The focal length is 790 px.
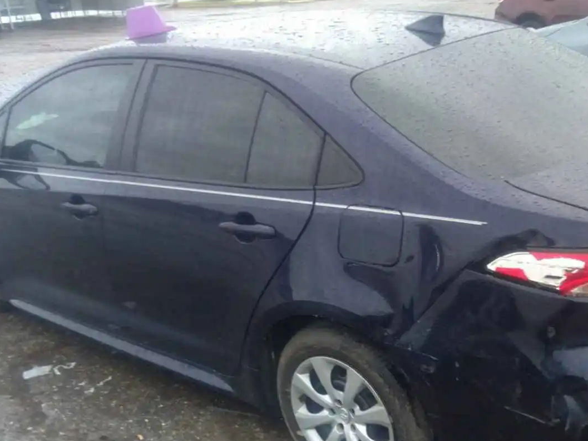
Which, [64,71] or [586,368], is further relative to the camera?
[64,71]

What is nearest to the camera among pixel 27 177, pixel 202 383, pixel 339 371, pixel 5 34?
pixel 339 371

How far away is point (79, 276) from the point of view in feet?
12.4

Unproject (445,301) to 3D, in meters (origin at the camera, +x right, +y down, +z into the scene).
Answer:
(0.47, 0.25, 2.40)

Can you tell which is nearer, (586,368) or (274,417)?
(586,368)

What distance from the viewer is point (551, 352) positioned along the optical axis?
7.37 feet

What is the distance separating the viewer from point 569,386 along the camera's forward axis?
2230 mm

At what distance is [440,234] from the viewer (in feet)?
7.88

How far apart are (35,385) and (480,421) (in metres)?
2.42

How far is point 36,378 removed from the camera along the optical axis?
13.2ft

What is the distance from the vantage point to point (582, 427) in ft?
7.39

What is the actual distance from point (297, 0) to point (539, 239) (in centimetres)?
3677

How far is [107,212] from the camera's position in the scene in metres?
3.50

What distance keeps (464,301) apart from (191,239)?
1.21 metres

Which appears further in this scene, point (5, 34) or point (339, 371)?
point (5, 34)

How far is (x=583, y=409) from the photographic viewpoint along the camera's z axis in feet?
7.33

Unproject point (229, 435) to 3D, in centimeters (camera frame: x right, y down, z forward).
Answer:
(-28, 93, 339)

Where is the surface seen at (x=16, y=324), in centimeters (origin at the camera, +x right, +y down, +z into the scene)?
(-160, 61, 470)

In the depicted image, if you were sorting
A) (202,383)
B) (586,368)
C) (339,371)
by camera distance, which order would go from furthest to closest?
(202,383) → (339,371) → (586,368)

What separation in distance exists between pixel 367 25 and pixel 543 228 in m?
1.60

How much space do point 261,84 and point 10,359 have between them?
224 centimetres

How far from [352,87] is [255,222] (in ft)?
1.95

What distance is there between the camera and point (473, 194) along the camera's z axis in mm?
2381
